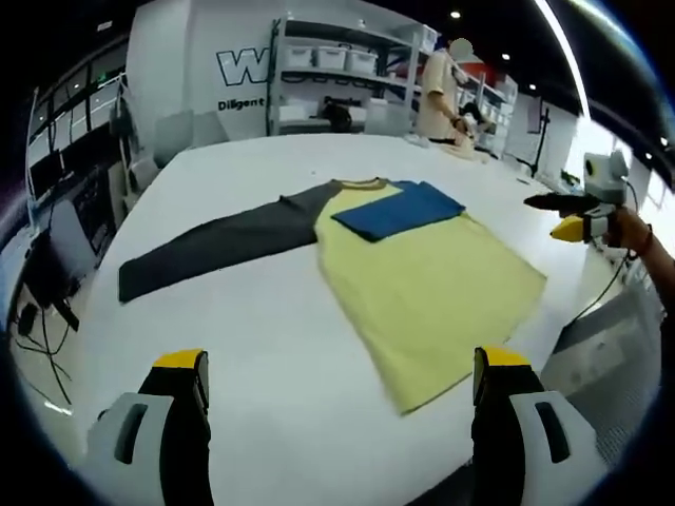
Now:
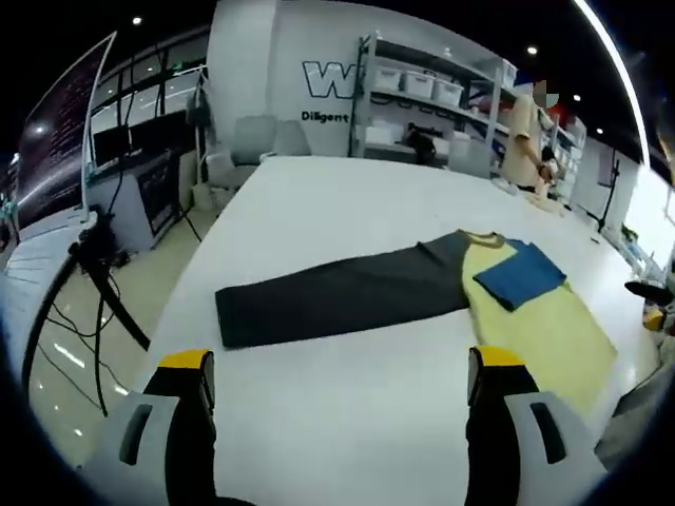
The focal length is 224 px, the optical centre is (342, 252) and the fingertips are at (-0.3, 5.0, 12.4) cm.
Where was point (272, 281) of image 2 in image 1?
[158, 250]
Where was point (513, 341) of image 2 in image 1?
[371, 268]
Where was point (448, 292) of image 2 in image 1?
[299, 232]
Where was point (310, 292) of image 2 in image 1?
[181, 250]
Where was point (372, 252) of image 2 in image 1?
[240, 211]
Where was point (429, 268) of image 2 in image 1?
[286, 215]
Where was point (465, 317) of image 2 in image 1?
[312, 251]
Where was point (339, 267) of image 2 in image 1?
[207, 227]
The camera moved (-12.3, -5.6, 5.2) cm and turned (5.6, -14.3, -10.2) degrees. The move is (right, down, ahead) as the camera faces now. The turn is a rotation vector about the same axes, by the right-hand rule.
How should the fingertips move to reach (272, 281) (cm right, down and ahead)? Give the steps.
In image 1: (158, 250)
Lens distortion: too large to triangulate
Depth ≈ 27.4 cm
Right of the camera ≈ -8.9 cm
Down from the camera ≈ 3.7 cm
From the fingertips = (right, down, depth) - fingertips = (-8.9, 3.7, 27.4) - (-0.3, 5.0, 12.4) = (-8.6, -1.3, 15.0) cm
Between the fingers? no
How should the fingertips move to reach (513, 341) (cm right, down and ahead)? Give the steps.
In image 1: (371, 268)
Lens distortion: too large to triangulate
Depth ≈ 20.9 cm
Right of the camera ≈ 22.0 cm
Down from the camera ≈ 11.4 cm
From the fingertips = (right, down, depth) - fingertips = (22.0, 11.4, 20.9) - (-0.3, 5.0, 12.4) = (22.3, 6.4, 8.5) cm
Between the fingers? no
